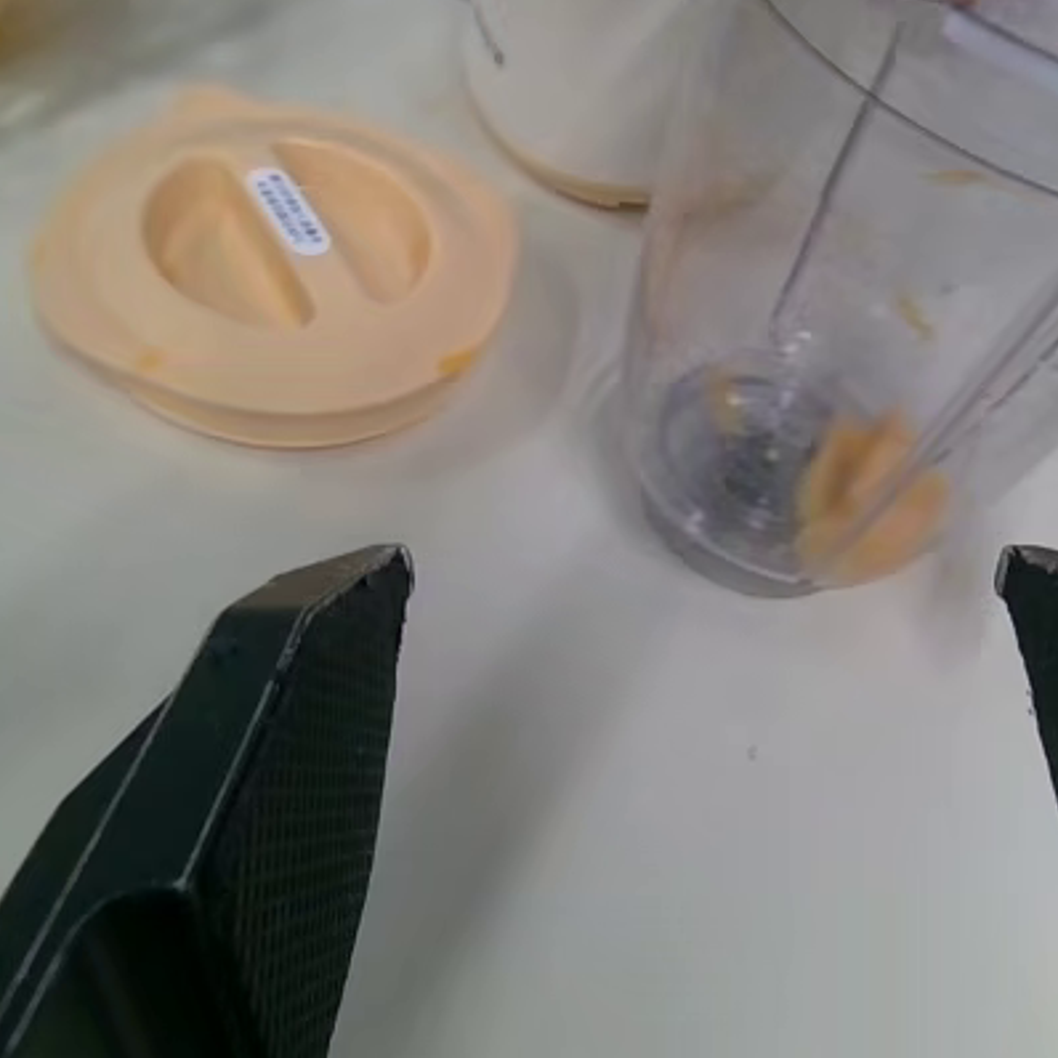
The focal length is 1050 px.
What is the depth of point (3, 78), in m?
0.324
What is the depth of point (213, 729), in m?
0.064
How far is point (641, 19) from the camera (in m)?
0.323
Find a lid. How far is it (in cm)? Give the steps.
Pixel: (288, 277)
Edge pixels: (62, 197), (482, 350)
Size in the image = sqrt((482 - 62)^2 + (350 - 197)^2) = 447 px
Actual size: about 11.8 cm
Depth = focal length * actual size / size in the image = 1050 * 11.8 / 447 = 27.7 cm
